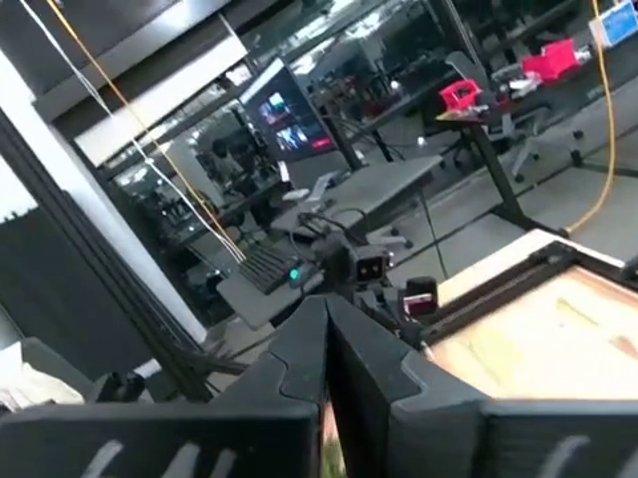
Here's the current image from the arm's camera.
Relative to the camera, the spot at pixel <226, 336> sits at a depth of 11.7 feet.
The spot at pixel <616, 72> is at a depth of 13.7 feet.
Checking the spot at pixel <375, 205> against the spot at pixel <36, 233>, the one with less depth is the spot at pixel <375, 205>.
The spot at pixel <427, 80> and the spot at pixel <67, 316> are 11.7 feet apart.
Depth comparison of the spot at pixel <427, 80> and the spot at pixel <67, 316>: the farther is the spot at pixel <427, 80>.
